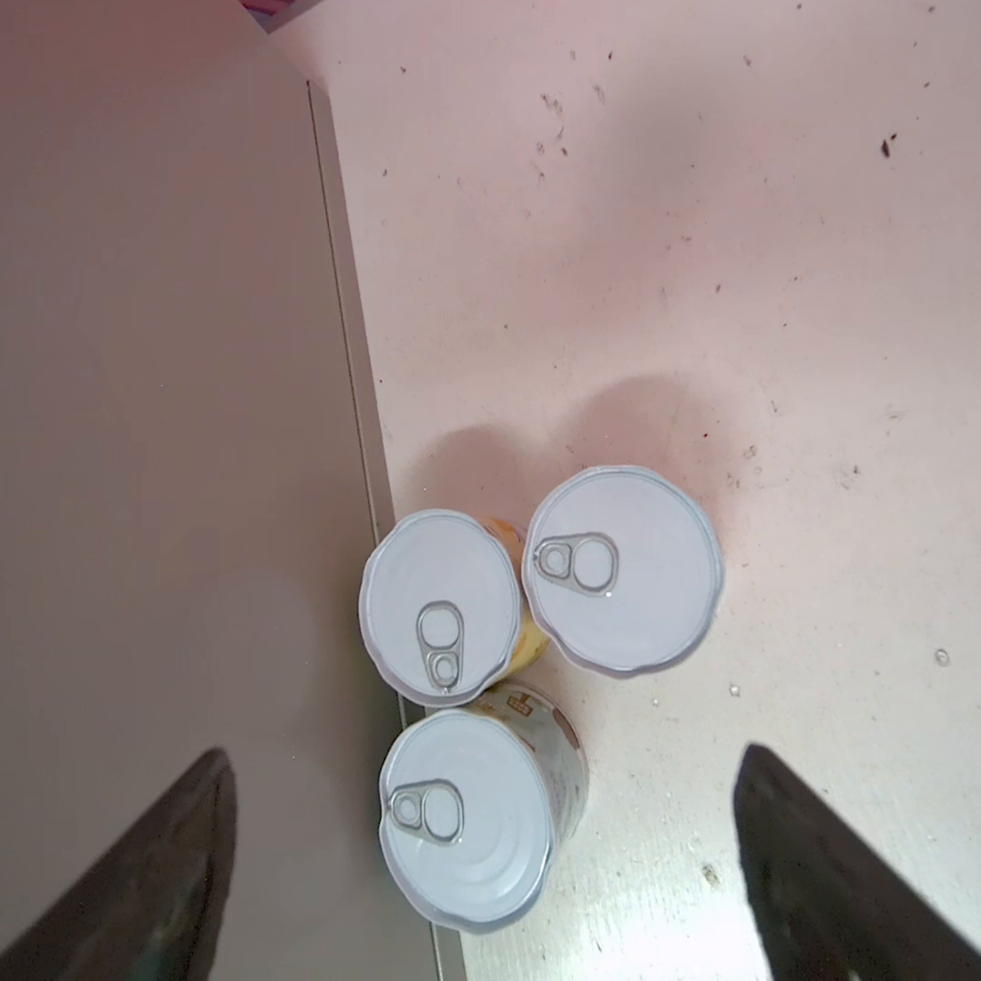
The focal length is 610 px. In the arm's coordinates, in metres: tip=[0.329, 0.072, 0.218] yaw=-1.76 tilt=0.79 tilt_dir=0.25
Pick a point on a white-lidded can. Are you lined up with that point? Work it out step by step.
White-lidded can: at (622, 561)
Spot straight below the gripper: (622, 665)
Offset right in the image ≈ 0.002 m
Offset up in the image ≈ 0.035 m
Image right, in the arm's axes = (cos(yaw), sin(yaw)) = (cos(-1.76), sin(-1.76)) = (-0.188, -0.982)
Image up, in the arm's axes = (-sin(yaw), cos(yaw)) = (0.982, -0.188)
Move = offset right * image right + offset up * image up = 0.002 * (-0.188, -0.982) + 0.035 * (0.982, -0.188) = (0.034, -0.009) m
Goal = tip + move = (0.329, 0.072) + (0.034, -0.009) = (0.363, 0.063) m
Length of the move = sqrt(0.034^2 + (-0.009)^2) = 0.035 m
Lined up (within 0.02 m)? 0.035 >= 0.02, so no
